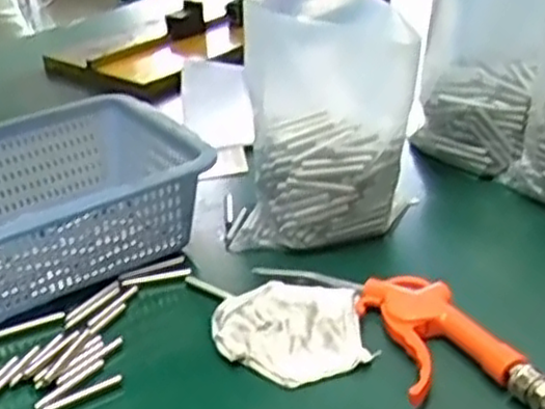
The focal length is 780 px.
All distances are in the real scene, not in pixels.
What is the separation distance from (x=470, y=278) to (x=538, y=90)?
0.20 meters

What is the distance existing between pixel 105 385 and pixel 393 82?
31.8 cm

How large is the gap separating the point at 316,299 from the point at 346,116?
0.564ft

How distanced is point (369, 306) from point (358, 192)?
0.358 feet

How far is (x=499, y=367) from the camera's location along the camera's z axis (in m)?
0.51

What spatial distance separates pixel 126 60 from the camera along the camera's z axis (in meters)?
1.22

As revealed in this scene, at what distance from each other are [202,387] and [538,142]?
1.232ft

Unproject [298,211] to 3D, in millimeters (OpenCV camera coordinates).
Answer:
(23, 6, 678)

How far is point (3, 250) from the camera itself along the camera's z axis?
69.2 centimetres

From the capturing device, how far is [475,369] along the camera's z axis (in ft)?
1.72

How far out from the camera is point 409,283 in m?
0.60

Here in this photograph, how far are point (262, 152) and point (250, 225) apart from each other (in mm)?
75

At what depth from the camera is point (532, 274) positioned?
0.76 m

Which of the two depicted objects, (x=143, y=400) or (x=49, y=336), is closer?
(x=143, y=400)

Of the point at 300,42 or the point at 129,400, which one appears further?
the point at 300,42

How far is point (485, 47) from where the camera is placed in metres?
0.85

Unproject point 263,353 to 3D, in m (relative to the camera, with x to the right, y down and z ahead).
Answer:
(-0.007, 0.106, 0.552)

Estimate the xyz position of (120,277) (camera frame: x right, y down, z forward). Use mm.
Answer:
(-132, 64, 680)

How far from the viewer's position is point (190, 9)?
1.30 metres

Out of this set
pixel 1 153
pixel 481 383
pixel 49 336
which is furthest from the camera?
pixel 1 153

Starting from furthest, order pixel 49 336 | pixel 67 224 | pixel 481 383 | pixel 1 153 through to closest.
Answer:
pixel 1 153 > pixel 67 224 > pixel 49 336 > pixel 481 383

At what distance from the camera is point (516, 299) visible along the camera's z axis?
78.9 centimetres

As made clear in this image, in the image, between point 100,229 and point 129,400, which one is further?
point 100,229
